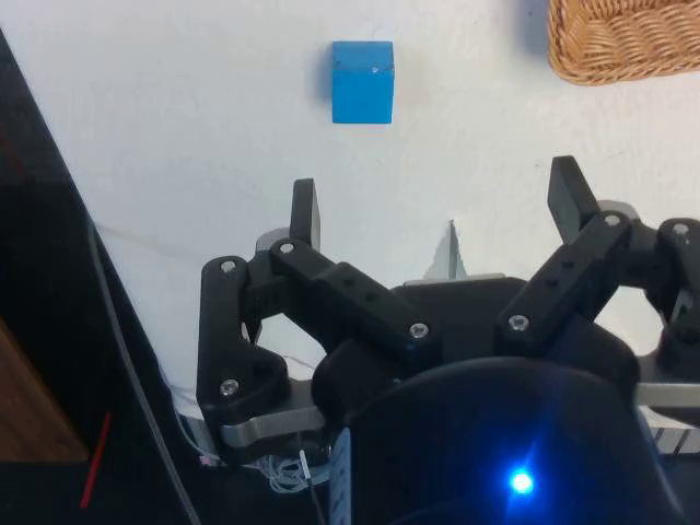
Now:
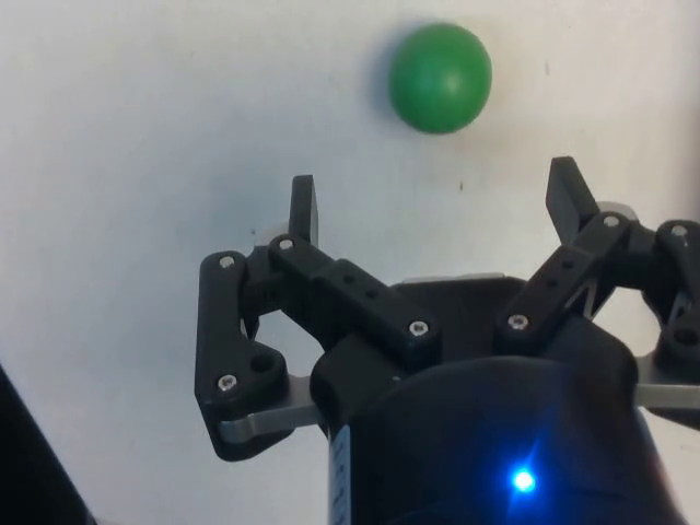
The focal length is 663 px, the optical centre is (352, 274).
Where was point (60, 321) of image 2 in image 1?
[74, 49]
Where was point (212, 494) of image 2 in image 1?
[193, 220]
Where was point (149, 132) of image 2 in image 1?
out of view
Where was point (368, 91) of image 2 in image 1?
out of view
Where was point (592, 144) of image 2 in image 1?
out of view
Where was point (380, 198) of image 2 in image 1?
out of view
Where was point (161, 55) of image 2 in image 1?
out of view
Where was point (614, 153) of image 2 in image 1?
out of view
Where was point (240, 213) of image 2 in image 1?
out of view
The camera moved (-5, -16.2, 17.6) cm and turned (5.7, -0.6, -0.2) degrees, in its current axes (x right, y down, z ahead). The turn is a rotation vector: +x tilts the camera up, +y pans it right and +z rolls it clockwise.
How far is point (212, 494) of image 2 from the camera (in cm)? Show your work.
Match in image 1: (193, 220)
Lens distortion: small
Corrected for the turn = (193, 220) rotated by (-5.7, 0.6, 0.2) degrees = (201, 286)
Shift in y = 286 - 494 = -208 px
Pixels from centre = 286 - 274 = 12 px
Depth = (focal length · move down - pixels from centre · move ahead) / shift = (663 · (-16.2) - 12 · 17.6) / (-208) = (-10740.6 - 211.2) / (-208) = -10951.8 / (-208) = 52.7 cm
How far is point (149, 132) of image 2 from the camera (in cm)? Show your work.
Match in image 1: out of view, so can't triangulate
Depth by eye ≈ 32.6 cm
